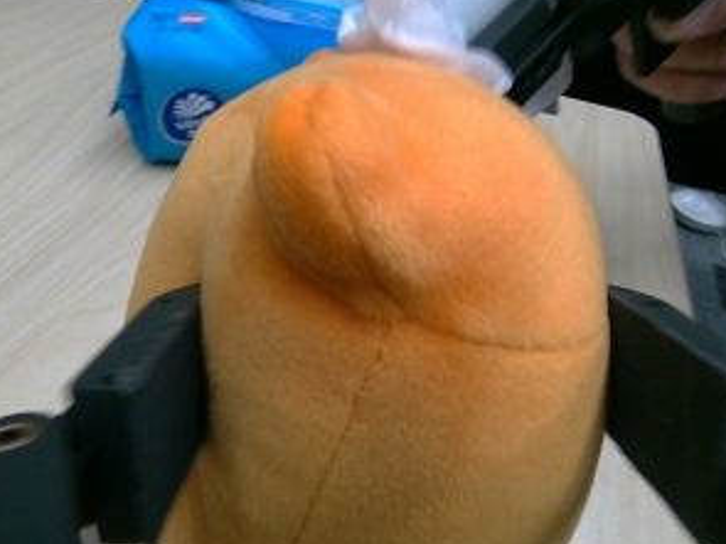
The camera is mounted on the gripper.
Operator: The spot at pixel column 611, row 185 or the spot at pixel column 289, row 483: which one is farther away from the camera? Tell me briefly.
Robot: That would be the spot at pixel column 611, row 185.
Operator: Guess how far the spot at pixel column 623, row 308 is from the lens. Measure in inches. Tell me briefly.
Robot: Maybe 3.1 inches.
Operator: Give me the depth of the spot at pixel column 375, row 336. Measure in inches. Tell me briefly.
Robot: 2.6 inches, roughly.
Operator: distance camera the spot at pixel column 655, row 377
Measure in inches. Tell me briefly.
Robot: 2.9 inches.
